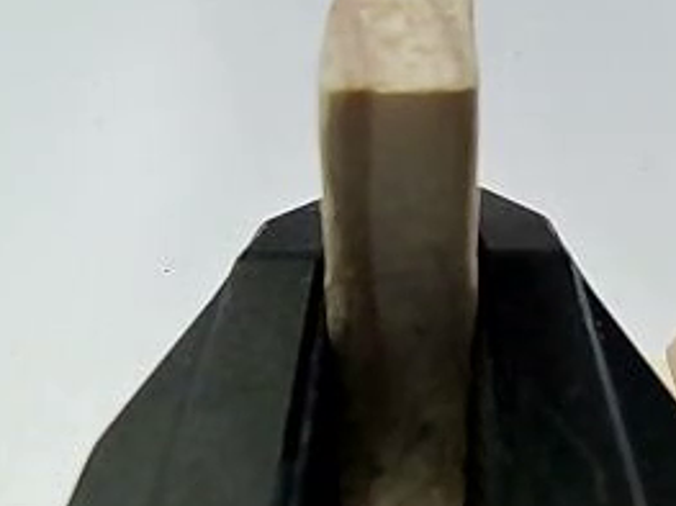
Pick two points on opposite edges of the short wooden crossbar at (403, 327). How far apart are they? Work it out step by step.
Real span ≈ 1.3 cm
Edges: (328, 329), (475, 326)
Span in pixels = √((475 - 328)² + (329 - 326)²) = 147 px
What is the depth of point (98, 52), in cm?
31.6
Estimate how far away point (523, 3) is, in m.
0.395
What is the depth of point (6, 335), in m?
0.205
